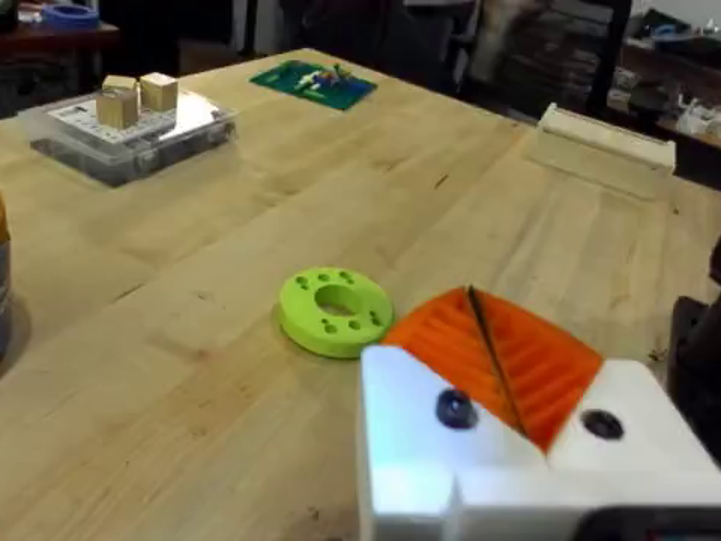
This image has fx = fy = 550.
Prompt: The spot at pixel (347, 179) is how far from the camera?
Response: Roughly 649 mm from the viewpoint.

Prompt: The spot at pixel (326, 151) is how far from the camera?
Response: Roughly 707 mm from the viewpoint.

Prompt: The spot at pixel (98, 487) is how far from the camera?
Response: Roughly 287 mm from the viewpoint.

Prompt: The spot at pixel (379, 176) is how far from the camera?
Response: Roughly 675 mm from the viewpoint.

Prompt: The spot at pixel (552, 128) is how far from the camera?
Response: Roughly 905 mm from the viewpoint.

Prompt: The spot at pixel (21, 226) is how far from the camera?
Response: Roughly 453 mm from the viewpoint.

